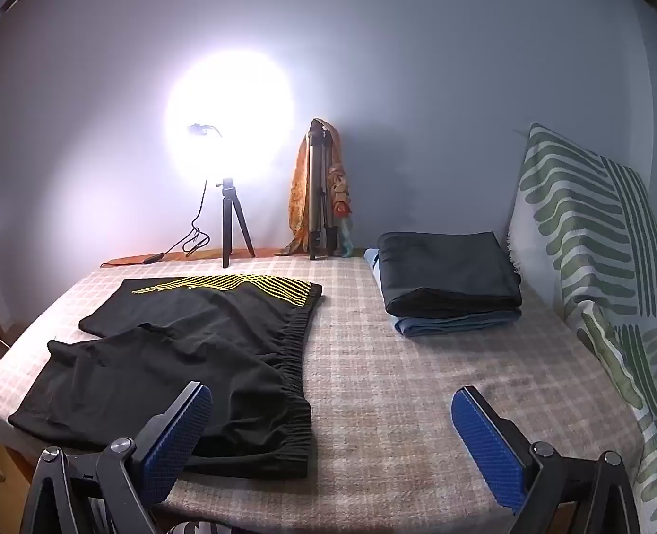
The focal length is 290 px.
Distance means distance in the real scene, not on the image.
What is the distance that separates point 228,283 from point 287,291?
5.16 inches

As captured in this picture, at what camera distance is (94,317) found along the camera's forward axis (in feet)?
1.468

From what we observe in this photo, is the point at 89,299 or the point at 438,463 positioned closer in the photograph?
the point at 438,463

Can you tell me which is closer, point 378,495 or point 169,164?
point 378,495

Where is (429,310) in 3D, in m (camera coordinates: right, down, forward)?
(0.152, 0.063, 0.420)

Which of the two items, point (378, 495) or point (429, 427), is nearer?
point (378, 495)

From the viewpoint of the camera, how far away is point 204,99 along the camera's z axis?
57.1 centimetres

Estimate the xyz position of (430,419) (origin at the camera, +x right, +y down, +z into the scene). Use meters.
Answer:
(0.116, 0.169, 0.284)

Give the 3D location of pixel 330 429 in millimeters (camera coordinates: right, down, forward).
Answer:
(2, 172, 277)

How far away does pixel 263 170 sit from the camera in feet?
2.228

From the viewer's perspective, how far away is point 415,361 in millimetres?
375

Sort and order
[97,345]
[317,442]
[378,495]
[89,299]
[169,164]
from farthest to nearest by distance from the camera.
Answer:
[169,164]
[89,299]
[97,345]
[317,442]
[378,495]

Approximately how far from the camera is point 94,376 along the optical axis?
0.309 metres

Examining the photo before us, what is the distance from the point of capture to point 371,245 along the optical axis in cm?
76.2

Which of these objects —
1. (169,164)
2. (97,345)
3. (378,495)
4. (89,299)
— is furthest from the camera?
(169,164)

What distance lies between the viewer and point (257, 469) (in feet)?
0.708

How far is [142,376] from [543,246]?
2.746 ft

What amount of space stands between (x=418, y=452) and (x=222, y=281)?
46.4 cm

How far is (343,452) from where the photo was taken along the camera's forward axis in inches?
9.84

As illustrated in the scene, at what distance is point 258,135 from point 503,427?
2.331 ft

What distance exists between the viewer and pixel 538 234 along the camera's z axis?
57.9 cm

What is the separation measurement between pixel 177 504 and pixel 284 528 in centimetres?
10.6

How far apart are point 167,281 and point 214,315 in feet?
0.739
